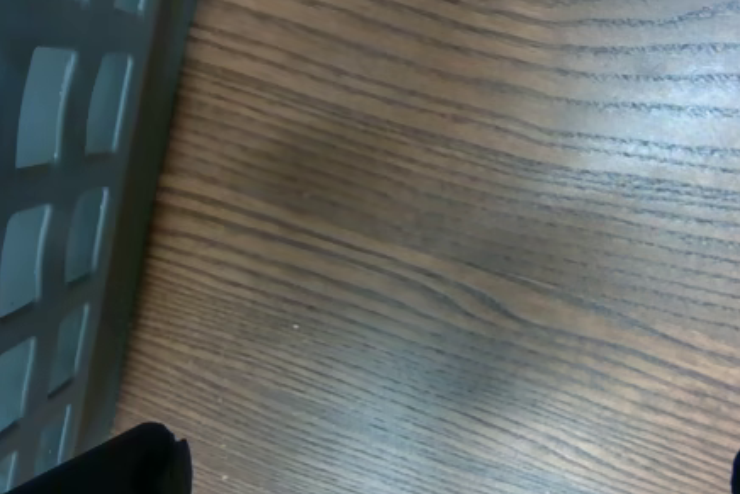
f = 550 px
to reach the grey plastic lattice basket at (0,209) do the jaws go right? Nope.
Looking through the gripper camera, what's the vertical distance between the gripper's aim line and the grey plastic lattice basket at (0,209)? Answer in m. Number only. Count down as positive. -0.033
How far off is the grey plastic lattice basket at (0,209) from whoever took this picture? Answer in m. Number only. 0.112
